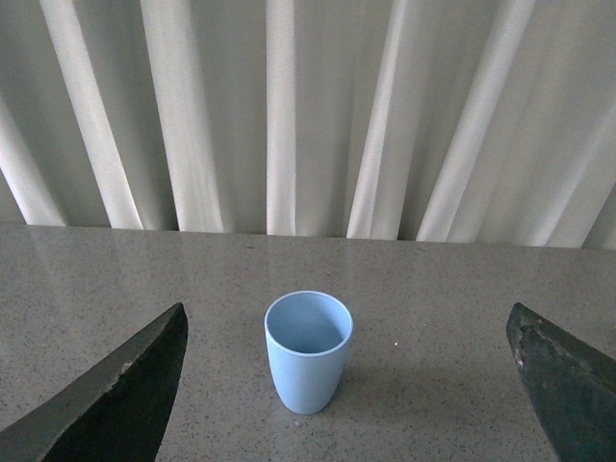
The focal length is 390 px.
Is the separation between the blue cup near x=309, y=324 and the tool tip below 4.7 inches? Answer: nope
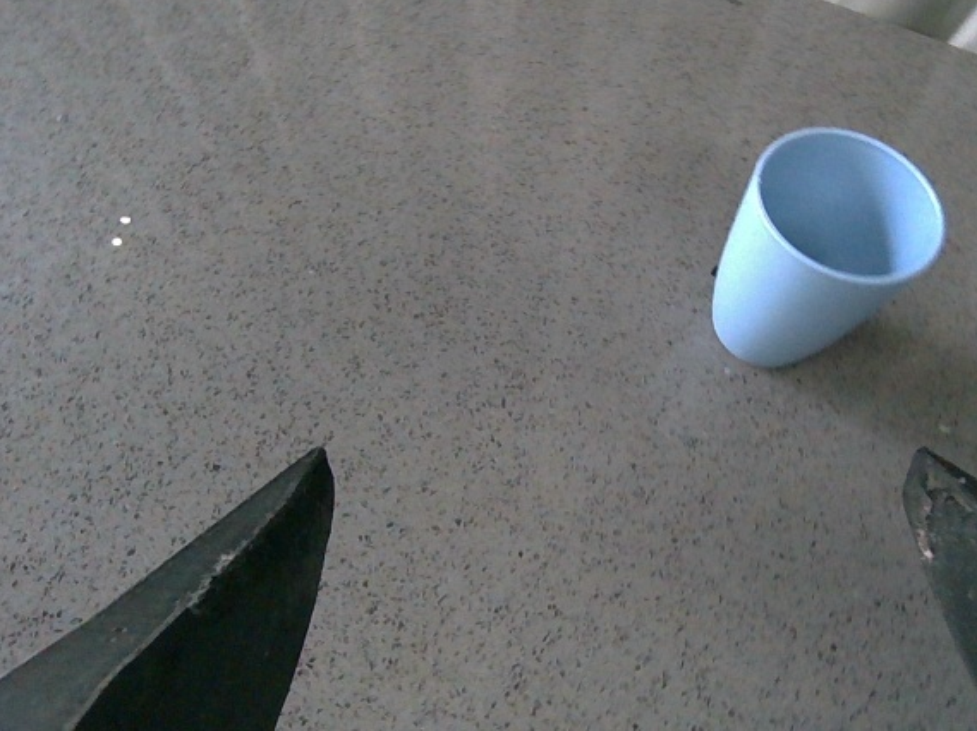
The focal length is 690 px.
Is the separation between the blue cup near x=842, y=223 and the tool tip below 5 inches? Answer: nope
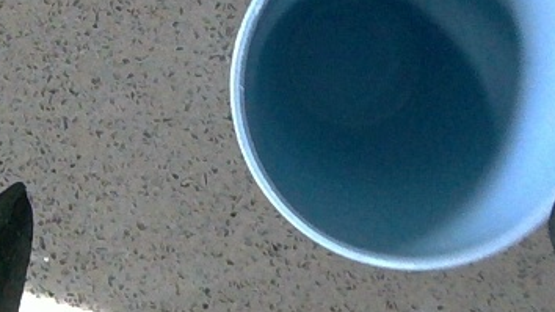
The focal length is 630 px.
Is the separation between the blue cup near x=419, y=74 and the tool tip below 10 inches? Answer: yep
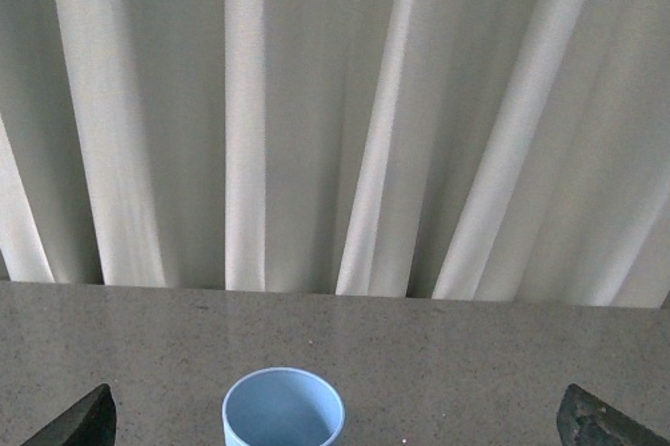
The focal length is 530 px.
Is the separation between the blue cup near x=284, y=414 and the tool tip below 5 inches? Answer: nope
